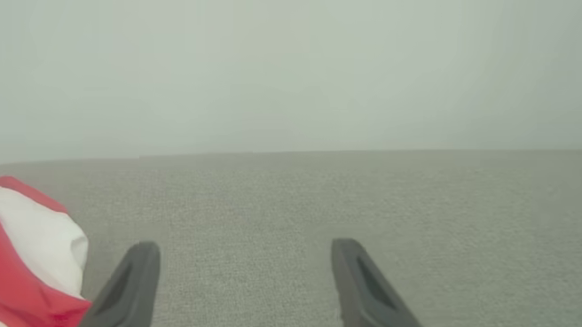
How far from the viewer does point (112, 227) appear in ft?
1.028

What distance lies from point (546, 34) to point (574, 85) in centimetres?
11.7

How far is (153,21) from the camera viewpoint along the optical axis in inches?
22.23

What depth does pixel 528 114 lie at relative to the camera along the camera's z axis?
770 millimetres

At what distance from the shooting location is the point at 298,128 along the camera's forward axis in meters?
0.680

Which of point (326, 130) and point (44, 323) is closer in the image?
point (44, 323)

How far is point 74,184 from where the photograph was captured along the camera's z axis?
0.366 meters

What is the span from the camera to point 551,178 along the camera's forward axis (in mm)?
474

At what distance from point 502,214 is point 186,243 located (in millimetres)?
270

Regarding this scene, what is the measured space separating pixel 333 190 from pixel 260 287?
0.148 m

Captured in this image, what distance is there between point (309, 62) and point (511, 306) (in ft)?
1.451

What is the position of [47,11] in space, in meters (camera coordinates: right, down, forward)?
(-0.296, -0.185, 0.528)

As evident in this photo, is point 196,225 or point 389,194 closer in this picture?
point 196,225

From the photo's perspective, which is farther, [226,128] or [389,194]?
[226,128]

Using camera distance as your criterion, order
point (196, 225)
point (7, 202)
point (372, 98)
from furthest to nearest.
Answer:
point (372, 98) → point (196, 225) → point (7, 202)

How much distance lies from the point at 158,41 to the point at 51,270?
0.413 meters

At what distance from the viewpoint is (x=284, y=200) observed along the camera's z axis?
373mm

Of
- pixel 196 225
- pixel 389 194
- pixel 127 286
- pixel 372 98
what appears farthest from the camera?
pixel 372 98

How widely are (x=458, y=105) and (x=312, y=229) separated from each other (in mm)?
486

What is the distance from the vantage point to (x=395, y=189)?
0.412 m

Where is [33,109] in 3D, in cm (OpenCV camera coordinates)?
(-34.8, -7.5, 57.1)

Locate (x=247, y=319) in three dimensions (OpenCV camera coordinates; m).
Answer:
(-0.026, 0.092, 0.247)

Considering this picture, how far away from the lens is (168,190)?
14.62 inches
